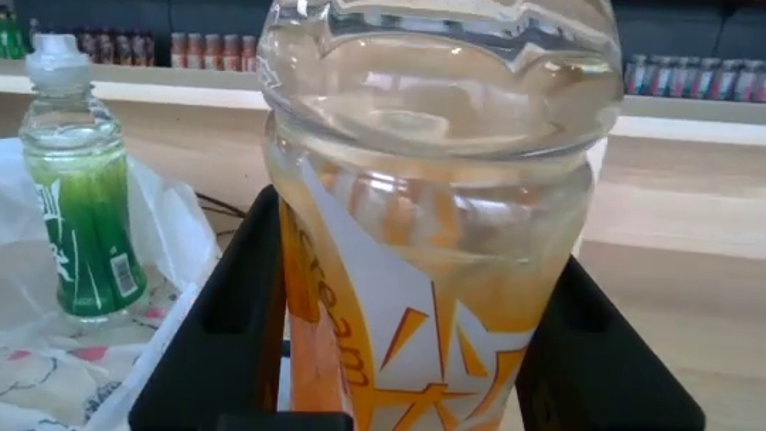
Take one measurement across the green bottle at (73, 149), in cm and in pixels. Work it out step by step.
True span ≈ 22.1 cm
Edges: (46, 34), (113, 312)
Span in pixels = √((113 − 46)² + (312 − 34)²) = 286 px
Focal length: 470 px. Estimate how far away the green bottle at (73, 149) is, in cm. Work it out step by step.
Distance from the camera = focal length × true span / span in pixels = 470 × 22.1 / 286 = 36.3 cm
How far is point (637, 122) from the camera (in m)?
0.42
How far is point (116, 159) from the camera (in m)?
0.37
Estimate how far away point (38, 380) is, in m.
0.34
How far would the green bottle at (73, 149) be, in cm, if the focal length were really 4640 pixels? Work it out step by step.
Distance from the camera = focal length × true span / span in pixels = 4640 × 22.1 / 286 = 358.5 cm
